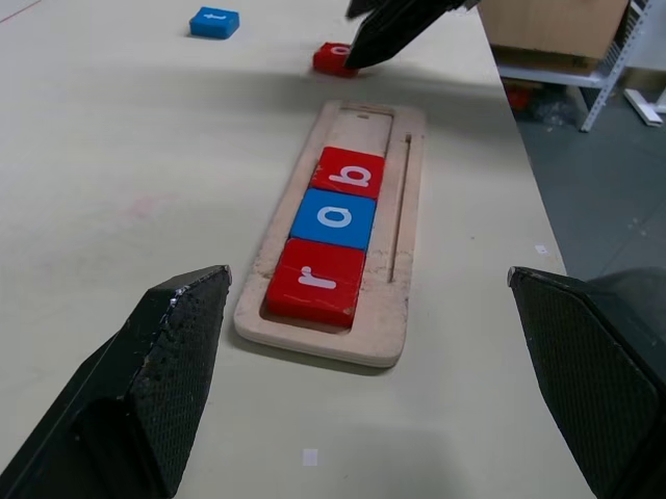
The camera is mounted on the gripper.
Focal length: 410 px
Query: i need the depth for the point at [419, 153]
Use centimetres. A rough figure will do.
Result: About 23 centimetres
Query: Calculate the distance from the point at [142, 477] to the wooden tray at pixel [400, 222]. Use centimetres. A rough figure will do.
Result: About 15 centimetres
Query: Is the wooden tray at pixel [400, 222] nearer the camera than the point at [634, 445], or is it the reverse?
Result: The point at [634, 445]
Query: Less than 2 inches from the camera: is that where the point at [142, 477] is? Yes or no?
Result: No
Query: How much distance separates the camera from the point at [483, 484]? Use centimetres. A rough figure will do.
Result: About 12 centimetres
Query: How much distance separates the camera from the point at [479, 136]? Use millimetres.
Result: About 249 millimetres
